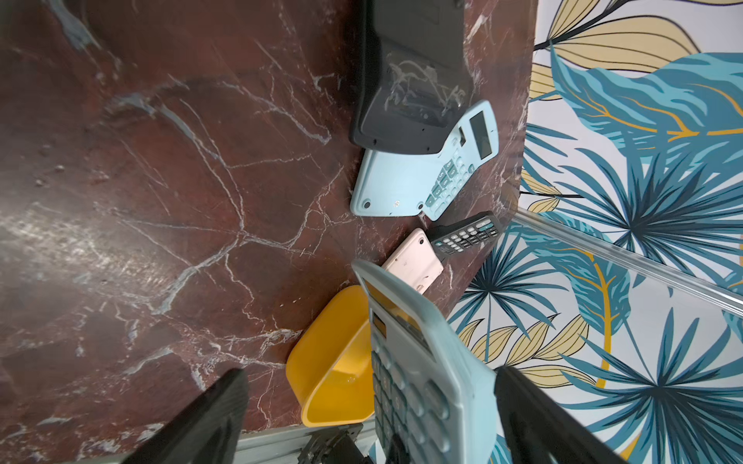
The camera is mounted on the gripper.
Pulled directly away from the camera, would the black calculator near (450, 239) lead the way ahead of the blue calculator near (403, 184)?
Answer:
yes
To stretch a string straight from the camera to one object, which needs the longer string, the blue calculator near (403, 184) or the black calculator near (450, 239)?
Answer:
the black calculator
